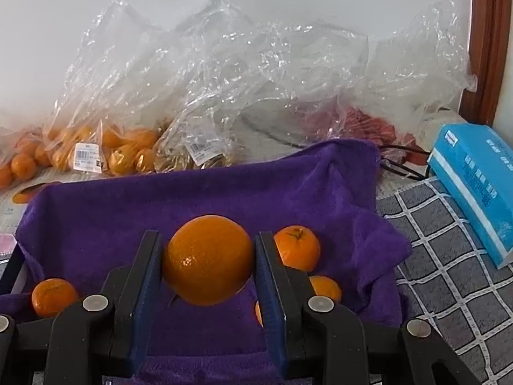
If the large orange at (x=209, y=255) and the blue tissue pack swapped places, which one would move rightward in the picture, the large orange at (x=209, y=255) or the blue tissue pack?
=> the large orange
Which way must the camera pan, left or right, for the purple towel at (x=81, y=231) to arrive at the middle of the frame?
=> left
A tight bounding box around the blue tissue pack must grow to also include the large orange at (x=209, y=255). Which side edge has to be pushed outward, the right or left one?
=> left
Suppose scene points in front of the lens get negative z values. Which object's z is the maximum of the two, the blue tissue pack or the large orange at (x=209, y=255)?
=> the large orange
